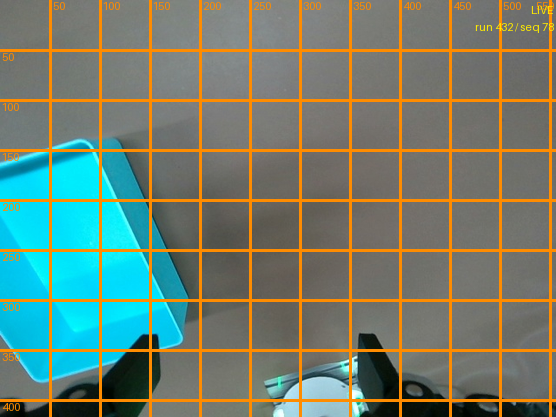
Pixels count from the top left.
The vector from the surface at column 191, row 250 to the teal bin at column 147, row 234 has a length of 92 mm.
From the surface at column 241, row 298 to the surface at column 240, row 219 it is 153 mm.
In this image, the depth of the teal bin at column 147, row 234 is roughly 497 mm.
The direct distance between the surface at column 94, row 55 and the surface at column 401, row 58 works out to 435 mm.
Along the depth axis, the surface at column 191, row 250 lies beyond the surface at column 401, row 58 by 81 mm.
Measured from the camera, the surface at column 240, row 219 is 556 mm away.
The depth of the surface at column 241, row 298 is 609 mm.
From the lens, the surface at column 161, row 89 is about 480 mm away.
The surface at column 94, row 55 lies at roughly 460 mm from the camera.
